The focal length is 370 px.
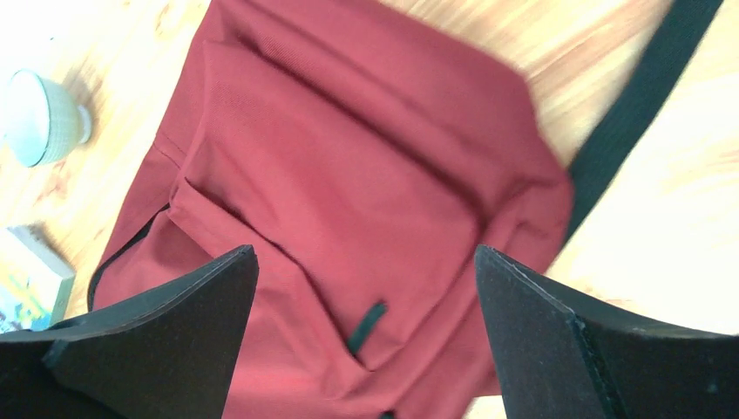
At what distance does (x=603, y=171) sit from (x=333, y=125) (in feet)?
0.57

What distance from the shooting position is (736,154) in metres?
0.19

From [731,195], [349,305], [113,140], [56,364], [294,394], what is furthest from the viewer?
[113,140]

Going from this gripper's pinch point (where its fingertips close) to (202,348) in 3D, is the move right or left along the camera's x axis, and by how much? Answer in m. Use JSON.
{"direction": "left", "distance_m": 0.038}

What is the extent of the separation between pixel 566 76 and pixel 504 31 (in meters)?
0.05

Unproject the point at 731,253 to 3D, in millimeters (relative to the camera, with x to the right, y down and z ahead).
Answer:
(195, 25, 198)

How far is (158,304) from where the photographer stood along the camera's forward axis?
0.281ft

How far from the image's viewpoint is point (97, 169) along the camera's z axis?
0.48 m

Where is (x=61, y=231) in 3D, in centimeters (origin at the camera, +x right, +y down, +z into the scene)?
(-44.4, 3.5, 54.0)

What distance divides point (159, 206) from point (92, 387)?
0.34 metres

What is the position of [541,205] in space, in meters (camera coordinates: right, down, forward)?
(0.106, -0.001, 0.224)

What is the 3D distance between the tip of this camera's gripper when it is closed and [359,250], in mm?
121

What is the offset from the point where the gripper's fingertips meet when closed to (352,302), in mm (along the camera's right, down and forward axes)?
(-4, 53, 129)

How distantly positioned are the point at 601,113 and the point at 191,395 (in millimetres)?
246

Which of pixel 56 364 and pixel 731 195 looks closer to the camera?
pixel 56 364

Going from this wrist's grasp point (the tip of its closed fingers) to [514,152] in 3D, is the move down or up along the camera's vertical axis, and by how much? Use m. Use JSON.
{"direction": "up", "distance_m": 0.052}

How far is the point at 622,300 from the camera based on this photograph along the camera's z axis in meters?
0.22

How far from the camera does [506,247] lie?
0.759 ft

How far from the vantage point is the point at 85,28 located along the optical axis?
468mm

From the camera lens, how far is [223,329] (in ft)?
0.37

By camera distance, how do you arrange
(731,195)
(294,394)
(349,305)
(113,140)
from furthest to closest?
(113,140) → (294,394) → (349,305) → (731,195)

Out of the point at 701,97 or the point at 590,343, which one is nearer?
the point at 590,343

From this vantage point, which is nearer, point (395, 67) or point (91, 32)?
point (395, 67)

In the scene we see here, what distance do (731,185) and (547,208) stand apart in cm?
8.9

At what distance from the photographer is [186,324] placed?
91 millimetres

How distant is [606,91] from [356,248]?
18.5 centimetres

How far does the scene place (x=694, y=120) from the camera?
0.20 metres
